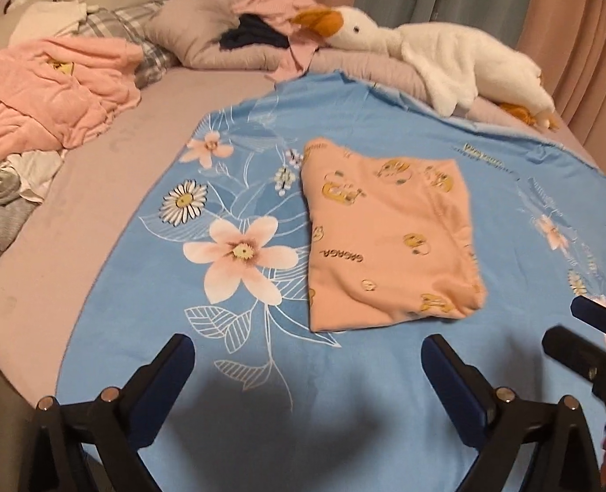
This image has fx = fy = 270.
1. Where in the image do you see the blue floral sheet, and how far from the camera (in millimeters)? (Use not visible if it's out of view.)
column 244, row 404, 169 millimetres
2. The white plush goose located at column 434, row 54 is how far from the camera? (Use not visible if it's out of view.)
490 millimetres
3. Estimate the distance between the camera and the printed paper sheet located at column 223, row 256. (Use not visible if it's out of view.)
not visible
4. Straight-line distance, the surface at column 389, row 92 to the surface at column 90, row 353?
651 millimetres
